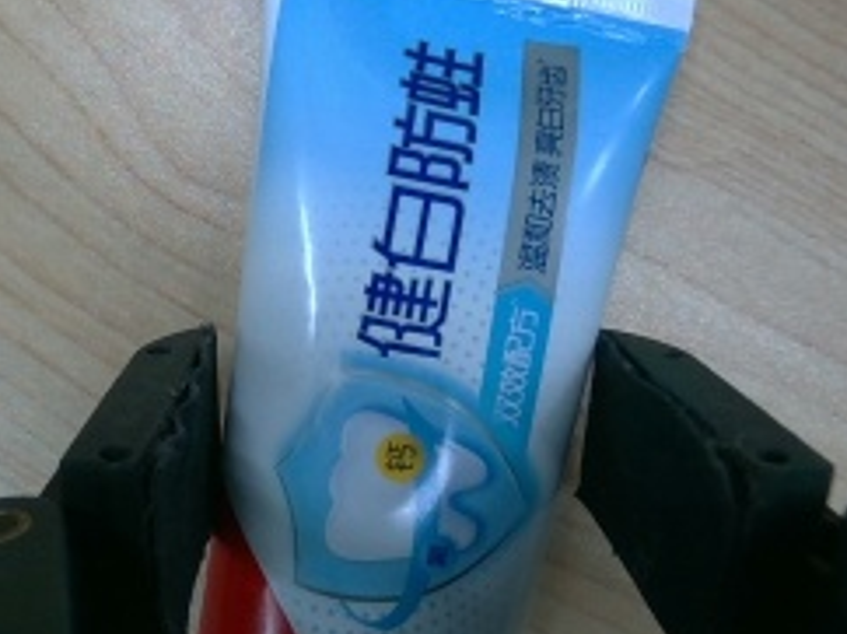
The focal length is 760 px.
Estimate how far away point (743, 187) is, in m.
0.110
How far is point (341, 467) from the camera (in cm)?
7.8
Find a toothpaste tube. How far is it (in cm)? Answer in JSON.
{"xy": [477, 57], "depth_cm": 9.6}
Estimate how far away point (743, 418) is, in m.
0.073
